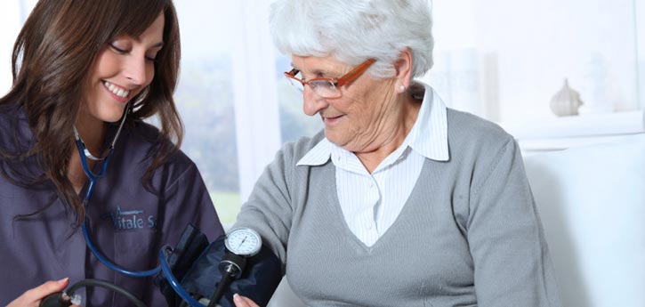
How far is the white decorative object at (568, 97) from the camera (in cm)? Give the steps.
Endpoints: (566, 78), (566, 117)
True size ≈ 15.8 cm
Size in the image = 117 − 78 = 39 px
Focal length ≈ 720 px
Distance from the camera = focal length × true size / size in the image = 720 × 15.8 / 39 = 291.7 cm
